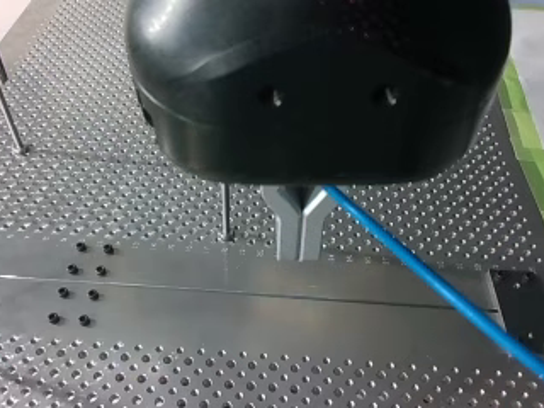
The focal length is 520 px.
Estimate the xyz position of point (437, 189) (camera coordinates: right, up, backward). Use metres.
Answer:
(0.207, 0.018, -0.654)

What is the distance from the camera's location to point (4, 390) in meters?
0.452

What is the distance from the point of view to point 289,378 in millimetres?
474

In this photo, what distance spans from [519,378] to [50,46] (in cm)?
80.7

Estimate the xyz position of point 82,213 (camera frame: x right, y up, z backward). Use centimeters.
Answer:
(-22.2, -1.1, -60.0)

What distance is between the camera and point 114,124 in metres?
0.713

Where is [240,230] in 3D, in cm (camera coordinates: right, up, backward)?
(-3.6, -3.0, -59.4)

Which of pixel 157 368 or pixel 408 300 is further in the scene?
pixel 408 300

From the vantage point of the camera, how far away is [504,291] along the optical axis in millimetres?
549

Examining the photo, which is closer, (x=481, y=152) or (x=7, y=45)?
(x=481, y=152)

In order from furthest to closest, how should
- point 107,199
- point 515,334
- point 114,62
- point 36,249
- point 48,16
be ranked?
point 48,16
point 114,62
point 107,199
point 36,249
point 515,334

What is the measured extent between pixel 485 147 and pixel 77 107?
57.1 cm

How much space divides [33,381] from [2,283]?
0.401 feet

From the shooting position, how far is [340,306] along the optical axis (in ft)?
1.740

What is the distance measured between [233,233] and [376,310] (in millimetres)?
178

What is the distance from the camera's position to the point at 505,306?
0.536 m

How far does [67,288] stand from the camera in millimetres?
528

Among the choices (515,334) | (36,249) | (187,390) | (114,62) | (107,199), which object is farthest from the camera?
(114,62)

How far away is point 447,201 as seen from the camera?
0.641 m

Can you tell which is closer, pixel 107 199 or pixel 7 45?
pixel 107 199

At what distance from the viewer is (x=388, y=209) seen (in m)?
0.627

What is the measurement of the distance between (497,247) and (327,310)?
21.9cm

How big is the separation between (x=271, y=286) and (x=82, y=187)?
0.269 meters
